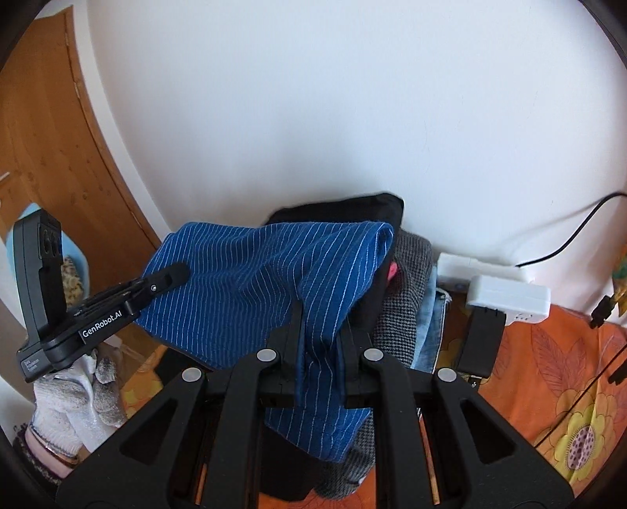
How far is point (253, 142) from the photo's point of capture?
0.351 metres

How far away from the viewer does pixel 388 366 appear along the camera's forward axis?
0.224 ft

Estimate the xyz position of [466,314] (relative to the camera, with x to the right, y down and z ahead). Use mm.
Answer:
(178, 81, 233)

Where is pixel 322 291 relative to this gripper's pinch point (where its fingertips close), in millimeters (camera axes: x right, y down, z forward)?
(2, -15, -21)

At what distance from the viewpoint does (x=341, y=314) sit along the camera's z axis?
0.099 metres

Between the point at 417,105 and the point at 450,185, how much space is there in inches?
3.45

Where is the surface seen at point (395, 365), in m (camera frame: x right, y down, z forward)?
(0.026, 0.039, 0.068)

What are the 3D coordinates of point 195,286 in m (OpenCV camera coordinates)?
(-0.098, 0.034, 0.178)

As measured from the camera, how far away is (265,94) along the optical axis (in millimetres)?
270

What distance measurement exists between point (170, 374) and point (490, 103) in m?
0.359

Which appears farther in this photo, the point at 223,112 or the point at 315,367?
the point at 223,112

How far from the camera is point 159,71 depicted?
35.8 cm

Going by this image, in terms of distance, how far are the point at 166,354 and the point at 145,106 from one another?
29.90 inches

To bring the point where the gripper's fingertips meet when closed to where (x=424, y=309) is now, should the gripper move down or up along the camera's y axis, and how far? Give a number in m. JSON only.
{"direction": "down", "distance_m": 0.025}

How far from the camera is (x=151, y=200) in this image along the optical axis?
1.257 metres

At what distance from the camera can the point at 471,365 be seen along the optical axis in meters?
0.160

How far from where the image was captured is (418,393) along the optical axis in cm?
6.1

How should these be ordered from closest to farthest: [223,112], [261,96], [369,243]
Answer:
[369,243] < [261,96] < [223,112]

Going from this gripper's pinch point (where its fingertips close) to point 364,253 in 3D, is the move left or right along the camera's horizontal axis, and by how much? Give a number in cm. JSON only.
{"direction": "right", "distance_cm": 2.3}

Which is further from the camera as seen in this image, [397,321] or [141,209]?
[141,209]

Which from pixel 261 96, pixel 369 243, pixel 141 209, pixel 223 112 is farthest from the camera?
pixel 141 209

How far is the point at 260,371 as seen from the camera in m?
0.066

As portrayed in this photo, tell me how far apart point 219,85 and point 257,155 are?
0.469 ft

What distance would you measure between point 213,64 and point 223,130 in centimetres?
13.0

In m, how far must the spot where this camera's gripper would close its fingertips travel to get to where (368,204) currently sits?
0.104

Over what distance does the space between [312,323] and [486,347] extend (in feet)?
0.584
